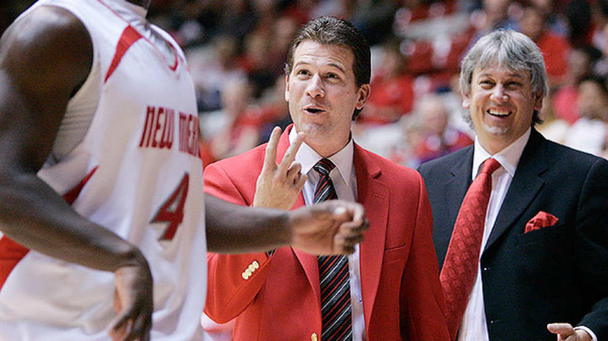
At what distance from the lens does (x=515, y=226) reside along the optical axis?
646 cm

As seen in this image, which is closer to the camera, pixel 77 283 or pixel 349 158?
pixel 77 283

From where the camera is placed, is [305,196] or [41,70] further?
[305,196]

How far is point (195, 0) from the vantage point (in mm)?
26984

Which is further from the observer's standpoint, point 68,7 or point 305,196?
point 305,196

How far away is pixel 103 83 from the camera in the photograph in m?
2.74

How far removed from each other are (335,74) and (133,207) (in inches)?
125

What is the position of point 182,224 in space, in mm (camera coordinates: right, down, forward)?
(-243, 108, 3023)

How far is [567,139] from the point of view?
44.3ft

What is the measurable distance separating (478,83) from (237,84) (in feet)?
42.5

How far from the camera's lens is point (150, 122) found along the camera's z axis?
285cm

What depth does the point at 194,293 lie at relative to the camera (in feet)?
10.1

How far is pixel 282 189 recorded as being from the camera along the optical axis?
461 centimetres

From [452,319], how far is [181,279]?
341cm

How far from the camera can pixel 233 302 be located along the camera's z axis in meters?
5.07

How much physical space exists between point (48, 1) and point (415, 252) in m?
3.06

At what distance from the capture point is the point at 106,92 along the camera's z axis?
2.74 metres

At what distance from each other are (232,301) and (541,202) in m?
1.93

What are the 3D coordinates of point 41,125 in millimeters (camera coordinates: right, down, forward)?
(-450, -78, 2594)

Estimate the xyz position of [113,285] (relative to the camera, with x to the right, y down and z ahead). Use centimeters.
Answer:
(-34, 21, 275)

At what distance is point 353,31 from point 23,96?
3.55 m
